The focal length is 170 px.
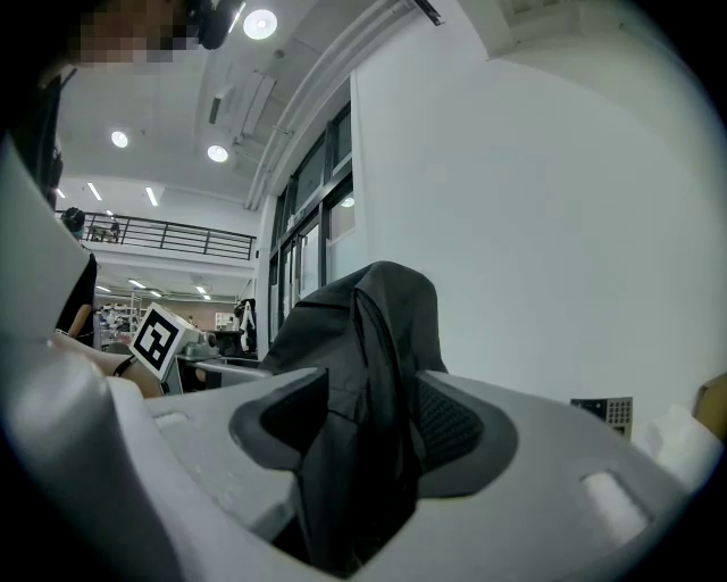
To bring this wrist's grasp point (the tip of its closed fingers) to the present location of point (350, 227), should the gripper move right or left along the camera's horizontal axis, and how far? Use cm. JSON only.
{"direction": "left", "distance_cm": 14.2}

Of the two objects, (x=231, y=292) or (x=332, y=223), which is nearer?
(x=332, y=223)

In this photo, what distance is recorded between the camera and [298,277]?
2.551 meters

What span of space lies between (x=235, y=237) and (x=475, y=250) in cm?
574.8

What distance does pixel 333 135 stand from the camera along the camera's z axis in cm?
252.5

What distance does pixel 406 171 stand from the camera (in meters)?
0.819

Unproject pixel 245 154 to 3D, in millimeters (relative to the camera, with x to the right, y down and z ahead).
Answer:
(-3086, -3476, 3271)

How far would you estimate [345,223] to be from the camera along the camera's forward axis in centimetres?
186.8

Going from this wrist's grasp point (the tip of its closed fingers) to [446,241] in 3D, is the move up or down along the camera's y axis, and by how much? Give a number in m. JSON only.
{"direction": "up", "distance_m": 0.240}

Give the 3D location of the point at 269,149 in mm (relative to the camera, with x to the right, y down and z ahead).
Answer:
(-2138, -3118, 2973)

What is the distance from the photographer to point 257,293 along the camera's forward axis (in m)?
3.600

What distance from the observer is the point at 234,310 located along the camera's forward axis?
334.4 cm

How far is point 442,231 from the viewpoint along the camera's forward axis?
0.667m

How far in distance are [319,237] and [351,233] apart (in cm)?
53.7

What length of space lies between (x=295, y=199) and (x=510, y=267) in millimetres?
4184

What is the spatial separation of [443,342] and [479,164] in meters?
0.747

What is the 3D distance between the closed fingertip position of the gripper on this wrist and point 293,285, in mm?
2656

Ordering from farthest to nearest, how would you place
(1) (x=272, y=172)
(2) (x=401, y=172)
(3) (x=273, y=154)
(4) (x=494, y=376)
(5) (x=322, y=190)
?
(1) (x=272, y=172), (3) (x=273, y=154), (5) (x=322, y=190), (2) (x=401, y=172), (4) (x=494, y=376)

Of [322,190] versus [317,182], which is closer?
[322,190]

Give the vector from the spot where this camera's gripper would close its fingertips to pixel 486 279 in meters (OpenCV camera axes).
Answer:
(0.438, -0.082, 0.424)

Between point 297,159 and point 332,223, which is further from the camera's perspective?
point 297,159

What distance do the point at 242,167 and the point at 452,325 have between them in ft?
19.457

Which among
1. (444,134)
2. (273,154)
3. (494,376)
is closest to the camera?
(494,376)

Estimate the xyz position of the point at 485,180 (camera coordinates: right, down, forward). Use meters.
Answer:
(0.474, -0.420, 0.525)

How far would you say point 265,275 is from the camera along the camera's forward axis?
378.6 centimetres

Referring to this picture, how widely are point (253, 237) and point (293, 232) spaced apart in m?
2.869

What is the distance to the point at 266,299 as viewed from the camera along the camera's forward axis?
369.3cm
